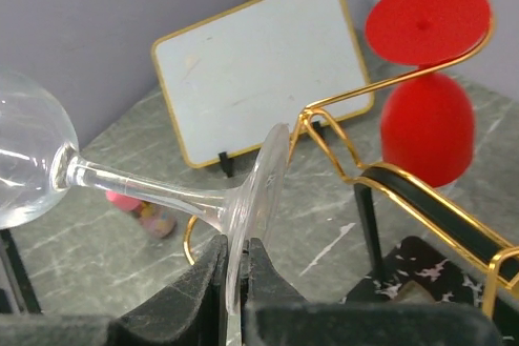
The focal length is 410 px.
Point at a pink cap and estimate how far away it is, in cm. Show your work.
Location: (124, 205)
Edge pixels: (108, 198), (137, 206)
Size in the image = √((137 - 108)² + (206 - 198)²) = 30 px
Real size ≈ 3.9 cm
Distance from the camera = focal length × real size / size in the image = 410 × 3.9 / 30 = 53.3 cm
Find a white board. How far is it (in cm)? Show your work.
Location: (241, 72)
Edge pixels: (169, 109), (355, 33)
Size in the image = √((355 - 169)² + (109 - 33)²) = 201 px
Real size ≈ 30.1 cm
Distance from the camera = focal length × real size / size in the image = 410 × 30.1 / 201 = 61.4 cm
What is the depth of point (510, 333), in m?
0.408
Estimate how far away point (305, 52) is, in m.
0.605
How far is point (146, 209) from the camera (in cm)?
57.6
